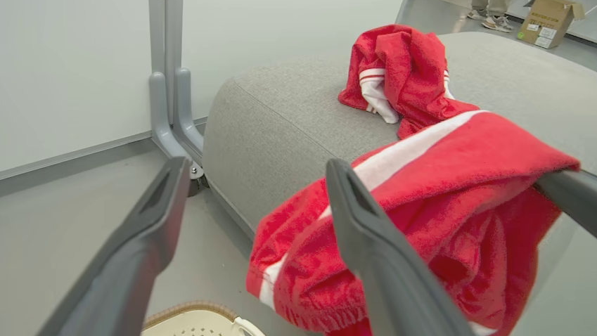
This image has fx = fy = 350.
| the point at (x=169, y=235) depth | 8.1 cm |
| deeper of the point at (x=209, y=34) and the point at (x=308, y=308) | the point at (x=209, y=34) |
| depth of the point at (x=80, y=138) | 71.3 cm |
